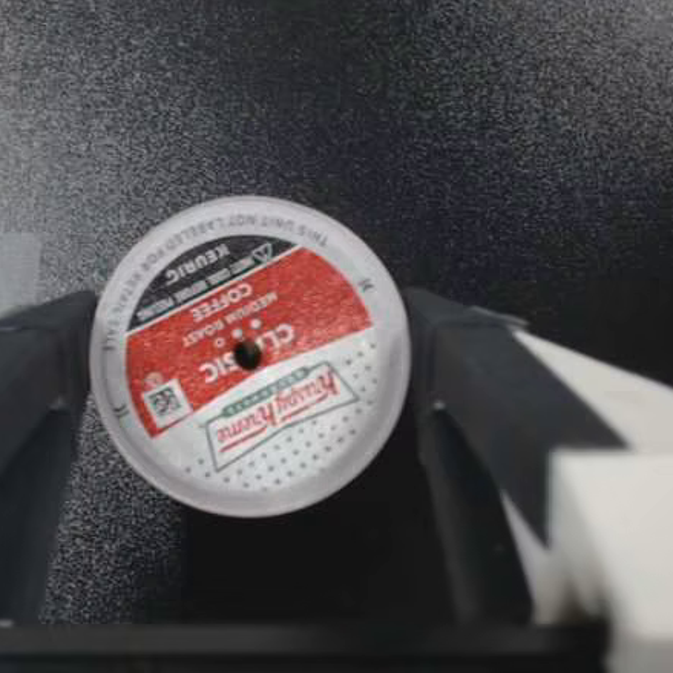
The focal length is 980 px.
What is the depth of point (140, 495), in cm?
18.9
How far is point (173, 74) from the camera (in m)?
0.198
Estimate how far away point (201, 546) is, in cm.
18.7
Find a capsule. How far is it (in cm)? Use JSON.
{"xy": [250, 374], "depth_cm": 15.3}
